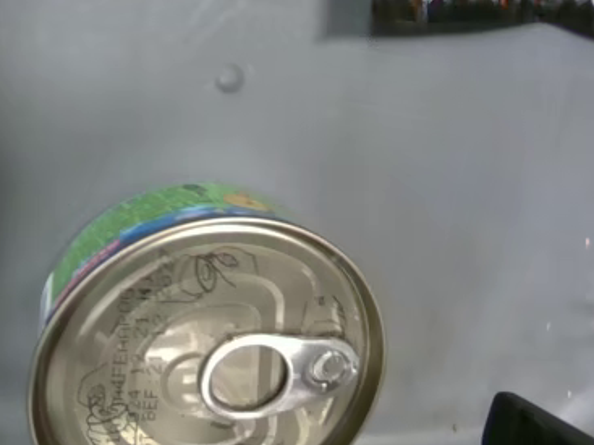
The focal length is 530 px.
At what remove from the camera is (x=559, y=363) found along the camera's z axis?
0.193 m

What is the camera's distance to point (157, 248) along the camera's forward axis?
0.094m

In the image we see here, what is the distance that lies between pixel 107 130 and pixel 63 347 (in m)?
0.049

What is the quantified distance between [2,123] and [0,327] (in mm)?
49

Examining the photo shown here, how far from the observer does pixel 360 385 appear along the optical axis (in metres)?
0.121

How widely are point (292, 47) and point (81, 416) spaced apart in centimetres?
9.4

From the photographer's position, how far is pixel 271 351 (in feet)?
0.357

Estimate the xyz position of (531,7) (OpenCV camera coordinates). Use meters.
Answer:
(0.056, -0.052, 0.137)

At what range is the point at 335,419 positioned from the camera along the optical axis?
0.399 feet

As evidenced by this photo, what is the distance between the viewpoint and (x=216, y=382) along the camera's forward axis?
107 mm

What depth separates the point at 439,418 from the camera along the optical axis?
0.180 m

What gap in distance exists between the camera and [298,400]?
0.378ft

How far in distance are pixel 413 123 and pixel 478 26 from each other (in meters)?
0.029

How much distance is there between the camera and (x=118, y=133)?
0.116 m

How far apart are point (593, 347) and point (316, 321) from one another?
0.434ft

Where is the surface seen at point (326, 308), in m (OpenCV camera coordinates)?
(0.006, 0.018, 0.111)

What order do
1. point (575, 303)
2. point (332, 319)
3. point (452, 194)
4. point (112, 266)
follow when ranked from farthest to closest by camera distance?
point (575, 303) > point (452, 194) > point (332, 319) > point (112, 266)

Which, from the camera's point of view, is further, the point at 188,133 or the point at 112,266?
the point at 188,133

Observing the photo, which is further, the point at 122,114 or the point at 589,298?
the point at 589,298

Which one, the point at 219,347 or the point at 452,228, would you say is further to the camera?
the point at 452,228

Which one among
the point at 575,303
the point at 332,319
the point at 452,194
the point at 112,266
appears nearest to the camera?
the point at 112,266

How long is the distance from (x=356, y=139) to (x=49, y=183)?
0.251 ft

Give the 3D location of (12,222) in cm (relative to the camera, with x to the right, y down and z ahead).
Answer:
(-6.5, 0.0, 11.2)
